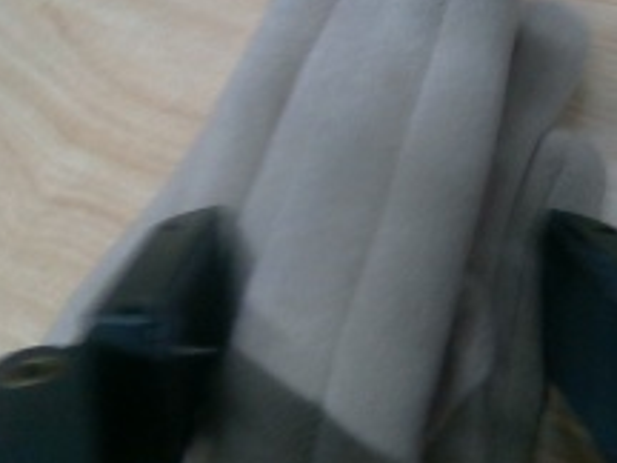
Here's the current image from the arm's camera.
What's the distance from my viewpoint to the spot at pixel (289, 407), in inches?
3.1 inches
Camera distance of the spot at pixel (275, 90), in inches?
4.4 inches
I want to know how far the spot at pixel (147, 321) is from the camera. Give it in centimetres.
6.8 centimetres
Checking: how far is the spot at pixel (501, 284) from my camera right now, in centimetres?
9.1 centimetres
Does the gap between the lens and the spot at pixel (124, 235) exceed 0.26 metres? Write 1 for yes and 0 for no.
0
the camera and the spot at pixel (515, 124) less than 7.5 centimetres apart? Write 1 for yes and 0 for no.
0
